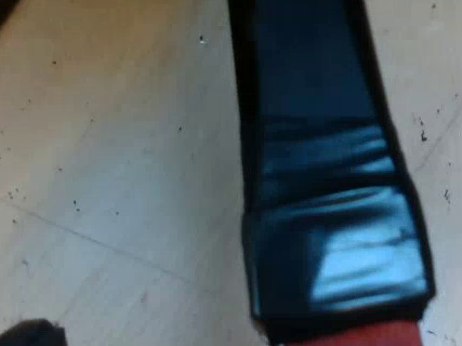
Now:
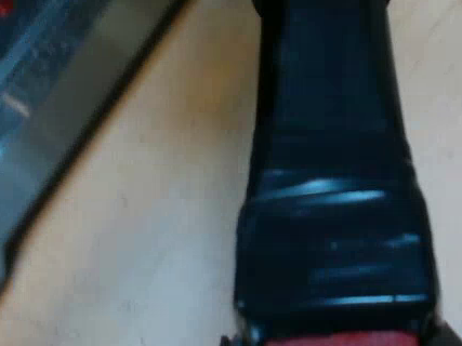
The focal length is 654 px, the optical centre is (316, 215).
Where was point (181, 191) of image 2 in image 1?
[108, 58]
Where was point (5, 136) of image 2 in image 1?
out of view
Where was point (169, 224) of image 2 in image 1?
[96, 91]
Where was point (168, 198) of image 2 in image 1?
[94, 64]
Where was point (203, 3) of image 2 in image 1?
out of view
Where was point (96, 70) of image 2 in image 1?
out of view
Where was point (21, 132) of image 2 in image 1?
out of view
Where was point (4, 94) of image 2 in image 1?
out of view
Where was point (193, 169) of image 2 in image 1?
[120, 35]
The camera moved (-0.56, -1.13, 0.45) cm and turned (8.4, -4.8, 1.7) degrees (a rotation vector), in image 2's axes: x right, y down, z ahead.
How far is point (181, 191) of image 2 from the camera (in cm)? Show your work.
In image 1: (108, 58)
Lens distortion: small
Without the rotation = (108, 58) rotated by (-8.4, 4.8, -1.7) degrees = (168, 164)
Disparity in y = 164 − 191 = -27 px
Pixels from centre = 164 − 215 = -51 px
Depth = (focal length × move down − pixels from centre × move ahead) ÷ disparity = (654 × (-1.13) − (-51) × 0.45) ÷ (-27) = (-739.02 − (-22.95)) ÷ (-27) = -716.07 ÷ (-27) = 26.5 cm
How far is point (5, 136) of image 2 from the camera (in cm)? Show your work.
In image 1: out of view, so can't triangulate
Depth ≈ 22.5 cm
